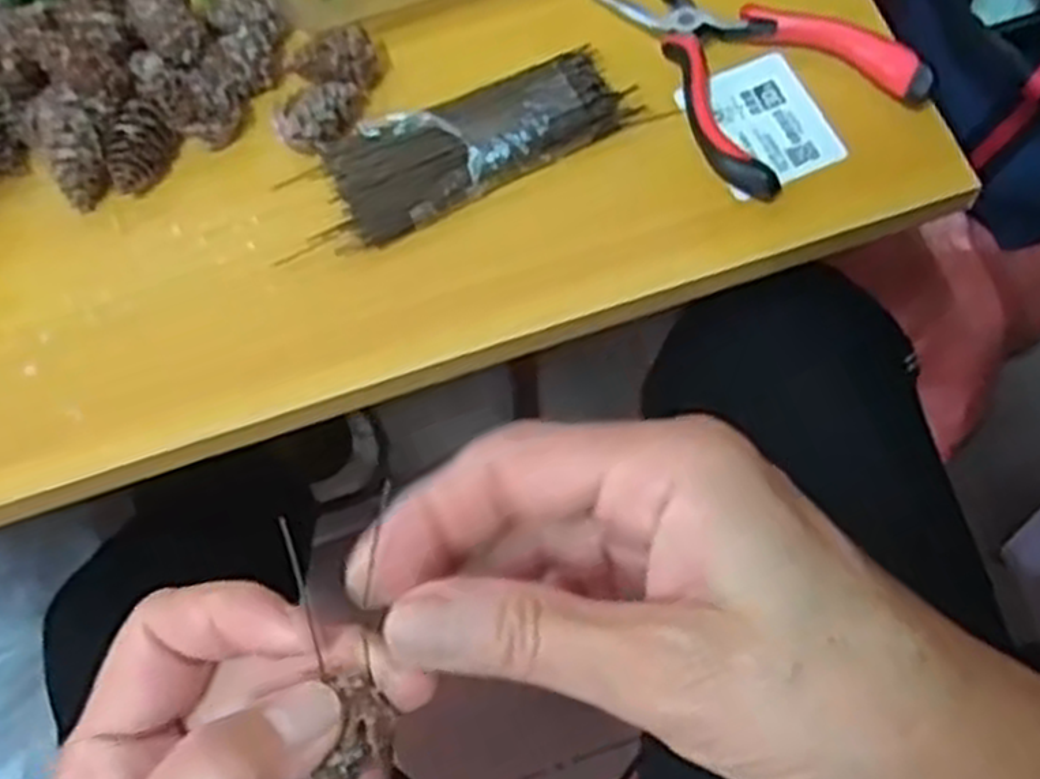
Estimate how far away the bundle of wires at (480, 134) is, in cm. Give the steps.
Edges: (323, 236), (622, 90)
True size ≈ 13.0 cm
Apparent size = √((622 - 323)² + (236 - 90)²) = 333 px
Focal length ≈ 1060 px
Depth = focal length × true size / apparent size = 1060 × 13.0 / 333 = 41.4 cm
